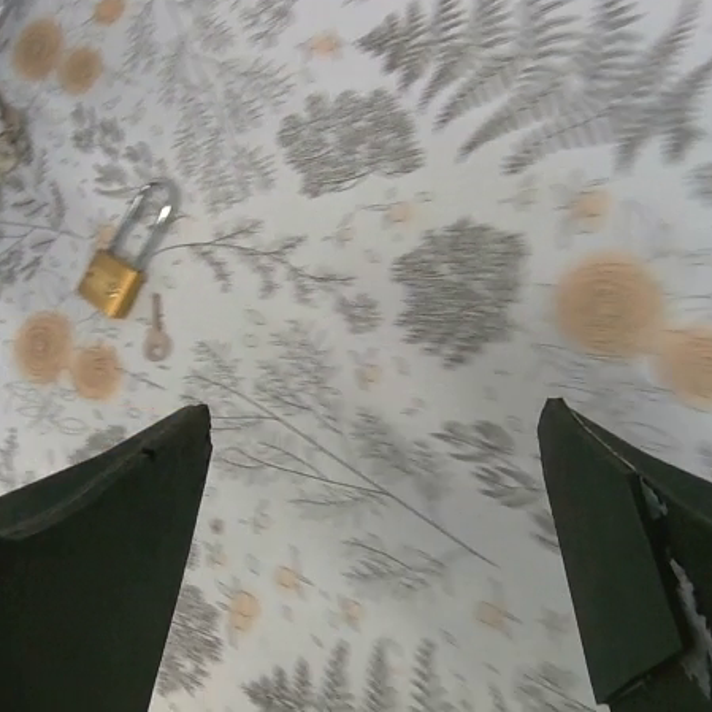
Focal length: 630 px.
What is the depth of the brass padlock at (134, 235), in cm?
32.4
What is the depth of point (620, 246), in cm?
24.3
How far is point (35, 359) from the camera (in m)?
0.34
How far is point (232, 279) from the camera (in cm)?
30.2
